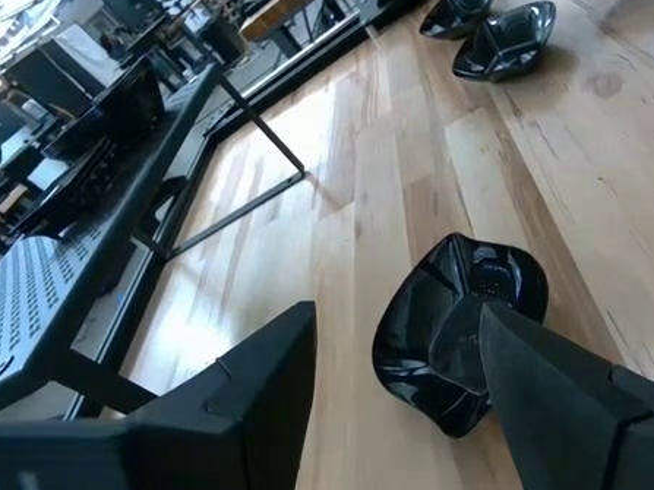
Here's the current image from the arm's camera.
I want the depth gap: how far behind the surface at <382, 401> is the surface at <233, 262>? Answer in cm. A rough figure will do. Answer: approximately 23 cm
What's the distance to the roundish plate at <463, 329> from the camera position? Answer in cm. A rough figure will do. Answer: approximately 21 cm
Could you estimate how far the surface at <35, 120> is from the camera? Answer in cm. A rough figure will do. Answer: approximately 374 cm
